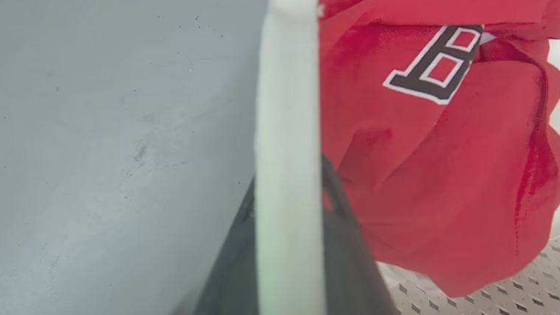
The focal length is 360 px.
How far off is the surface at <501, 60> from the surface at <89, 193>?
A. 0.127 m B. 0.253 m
B.

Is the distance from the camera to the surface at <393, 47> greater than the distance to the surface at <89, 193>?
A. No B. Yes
A.

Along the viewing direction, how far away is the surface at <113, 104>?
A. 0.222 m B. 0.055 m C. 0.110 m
A.

